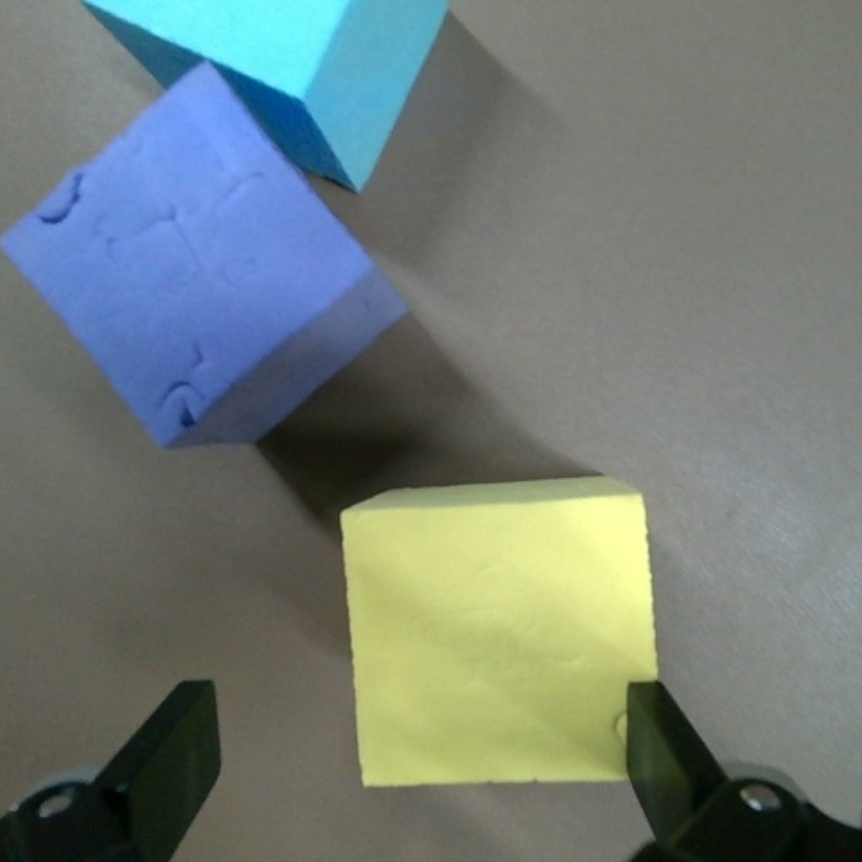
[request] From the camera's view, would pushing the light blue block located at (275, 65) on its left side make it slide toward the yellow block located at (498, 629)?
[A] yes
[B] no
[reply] [A] yes
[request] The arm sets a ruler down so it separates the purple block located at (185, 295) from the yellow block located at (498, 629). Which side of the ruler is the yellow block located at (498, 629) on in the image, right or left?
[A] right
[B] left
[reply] [A] right
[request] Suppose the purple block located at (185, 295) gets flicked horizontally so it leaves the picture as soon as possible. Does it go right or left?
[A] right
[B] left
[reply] [B] left
